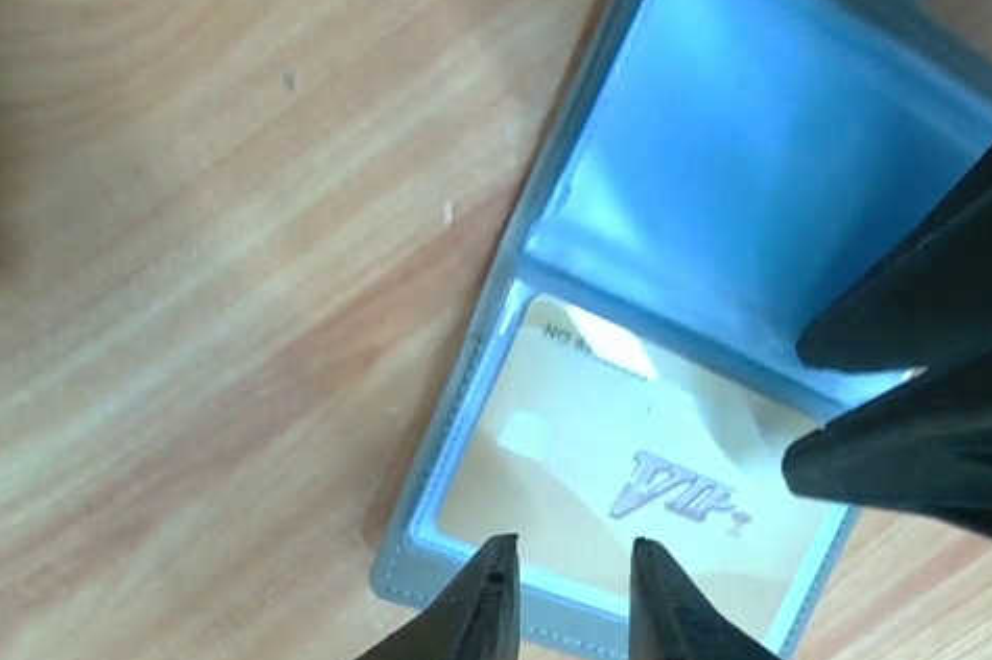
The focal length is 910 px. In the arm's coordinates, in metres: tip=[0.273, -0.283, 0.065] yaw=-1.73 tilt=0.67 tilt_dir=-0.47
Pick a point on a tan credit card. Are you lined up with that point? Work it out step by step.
Tan credit card: pixel (621, 450)
Going straight down, the gripper lands at: (521, 477)
Gap right in the image ≈ 0.021 m
Gap up in the image ≈ 0.005 m
Image right, in the arm's axes = (cos(yaw), sin(yaw)) = (cos(-1.73), sin(-1.73)) = (-0.159, -0.987)
Image up, in the arm's axes = (-sin(yaw), cos(yaw)) = (0.987, -0.159)
Move = gap right × image right + gap up × image up = 0.021 × (-0.159, -0.987) + 0.005 × (0.987, -0.159) = (0.002, -0.022) m
New position = tip + move = (0.273, -0.283) + (0.002, -0.022) = (0.275, -0.305) m
Distance to move = √(0.002² + (-0.022)²) = 0.022 m
Lined up (within 0.02 m)? 0.022 ≥ 0.02, so no
